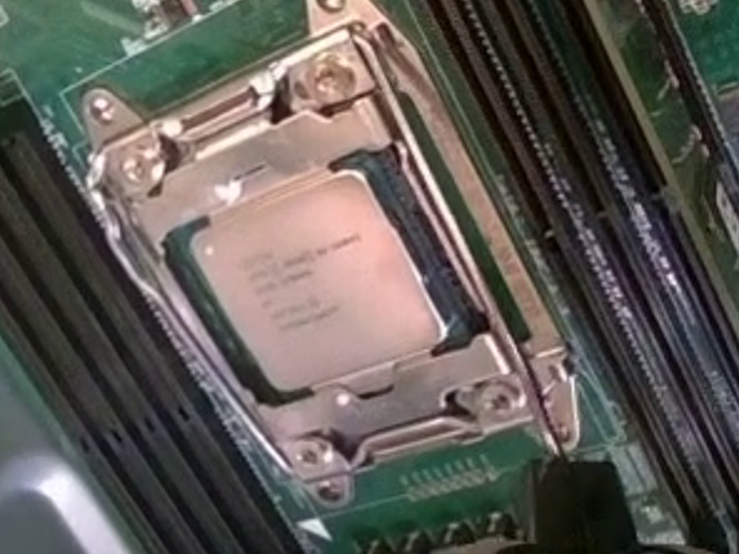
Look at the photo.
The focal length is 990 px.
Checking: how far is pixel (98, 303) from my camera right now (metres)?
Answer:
Approximately 0.220 metres.
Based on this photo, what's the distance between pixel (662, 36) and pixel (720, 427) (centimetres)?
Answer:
Just about 7.5 centimetres.
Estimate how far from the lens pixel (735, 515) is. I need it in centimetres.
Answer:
Roughly 18.6 centimetres.
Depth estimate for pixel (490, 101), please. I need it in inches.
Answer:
6.5 inches, roughly.
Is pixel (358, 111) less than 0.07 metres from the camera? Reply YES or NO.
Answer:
NO.
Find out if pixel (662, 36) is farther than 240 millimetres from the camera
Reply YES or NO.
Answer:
NO.
